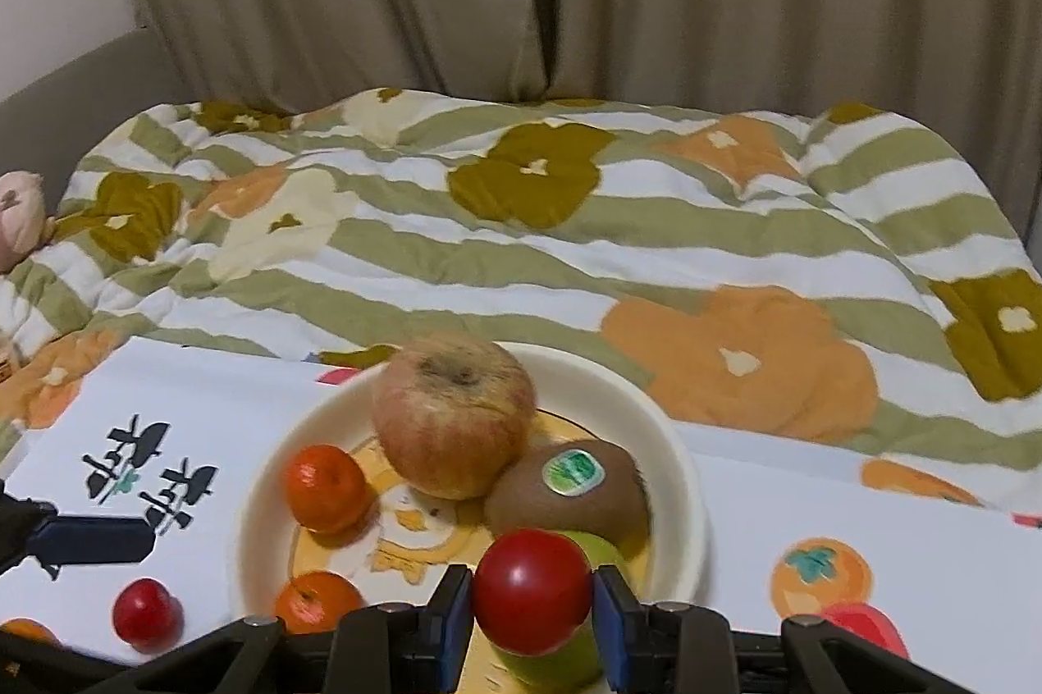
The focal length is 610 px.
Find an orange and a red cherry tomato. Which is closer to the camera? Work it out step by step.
Orange: at (329, 495), depth ≈ 25.4 cm
Red cherry tomato: at (534, 580), depth ≈ 13.1 cm
Depths: 13.1 < 25.4
Closer: red cherry tomato
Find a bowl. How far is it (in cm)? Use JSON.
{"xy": [397, 558], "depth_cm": 26.1}
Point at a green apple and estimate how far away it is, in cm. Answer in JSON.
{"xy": [566, 668], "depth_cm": 19.1}
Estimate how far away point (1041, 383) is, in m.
0.463
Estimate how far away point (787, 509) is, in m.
0.263
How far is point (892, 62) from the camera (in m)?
0.851
